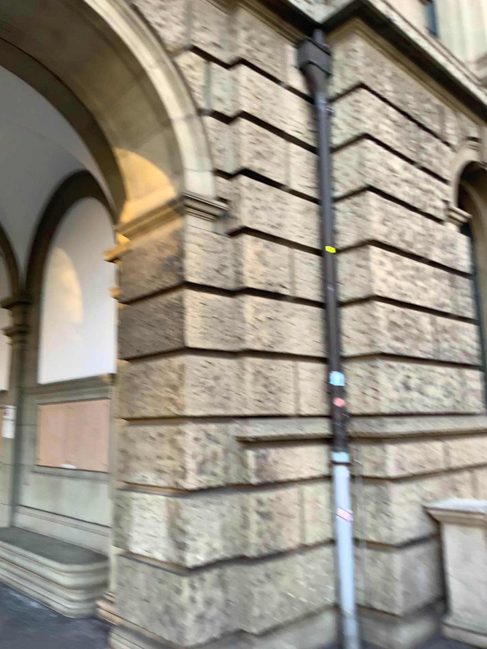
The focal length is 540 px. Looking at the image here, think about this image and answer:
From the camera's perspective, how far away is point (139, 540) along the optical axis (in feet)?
13.4

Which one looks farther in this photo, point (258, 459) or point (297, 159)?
point (297, 159)

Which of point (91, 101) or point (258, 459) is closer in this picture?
point (258, 459)

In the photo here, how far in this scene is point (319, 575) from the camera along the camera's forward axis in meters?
4.34

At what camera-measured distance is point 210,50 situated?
15.1 ft

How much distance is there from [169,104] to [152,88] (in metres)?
0.18

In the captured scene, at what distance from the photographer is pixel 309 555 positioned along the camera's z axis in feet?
14.1

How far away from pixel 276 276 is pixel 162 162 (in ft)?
4.42

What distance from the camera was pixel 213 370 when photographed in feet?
13.4

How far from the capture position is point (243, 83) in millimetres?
4758

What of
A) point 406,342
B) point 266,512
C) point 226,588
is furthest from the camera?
point 406,342

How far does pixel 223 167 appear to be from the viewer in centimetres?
450

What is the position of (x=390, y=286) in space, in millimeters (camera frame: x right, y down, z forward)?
(1315, -276, 4762)

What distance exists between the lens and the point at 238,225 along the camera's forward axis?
4438 millimetres

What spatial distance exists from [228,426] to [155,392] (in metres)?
0.62

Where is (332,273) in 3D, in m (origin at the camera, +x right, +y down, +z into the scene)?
(0.82, -0.40, 4.87)

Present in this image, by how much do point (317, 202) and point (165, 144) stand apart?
4.89 feet

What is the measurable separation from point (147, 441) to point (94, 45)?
3109 mm

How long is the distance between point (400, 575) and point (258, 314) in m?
2.36

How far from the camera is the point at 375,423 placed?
447cm

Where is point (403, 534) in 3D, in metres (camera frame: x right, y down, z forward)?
(1.29, 1.74, 4.30)

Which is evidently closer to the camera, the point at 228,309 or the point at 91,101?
the point at 228,309

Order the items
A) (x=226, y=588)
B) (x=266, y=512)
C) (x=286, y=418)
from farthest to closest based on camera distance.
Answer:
(x=286, y=418)
(x=266, y=512)
(x=226, y=588)
